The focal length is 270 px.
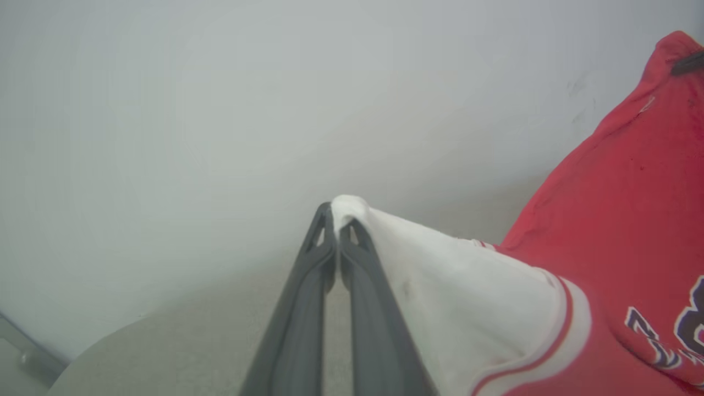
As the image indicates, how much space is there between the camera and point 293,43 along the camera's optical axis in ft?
1.49

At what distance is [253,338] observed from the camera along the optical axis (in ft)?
0.99

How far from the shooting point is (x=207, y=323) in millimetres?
335

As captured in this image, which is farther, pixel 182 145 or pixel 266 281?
pixel 182 145

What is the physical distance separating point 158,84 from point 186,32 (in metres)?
0.10

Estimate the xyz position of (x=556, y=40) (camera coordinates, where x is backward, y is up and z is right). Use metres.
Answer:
(-0.551, 0.318, 0.434)

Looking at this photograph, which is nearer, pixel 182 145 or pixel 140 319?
pixel 140 319

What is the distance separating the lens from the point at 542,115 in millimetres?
619

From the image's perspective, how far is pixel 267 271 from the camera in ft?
1.34

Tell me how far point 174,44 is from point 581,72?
83.5cm

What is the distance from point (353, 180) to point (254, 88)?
0.26m

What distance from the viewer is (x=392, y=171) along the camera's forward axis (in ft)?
1.94

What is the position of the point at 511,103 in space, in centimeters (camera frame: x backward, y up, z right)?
(-59.0, 19.1, 35.5)

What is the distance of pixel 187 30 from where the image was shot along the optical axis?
0.41 m

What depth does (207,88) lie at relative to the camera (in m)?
0.45

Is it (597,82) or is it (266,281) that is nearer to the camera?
(266,281)

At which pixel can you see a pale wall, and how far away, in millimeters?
(220,82), 455 millimeters

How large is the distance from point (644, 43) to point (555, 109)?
279 mm
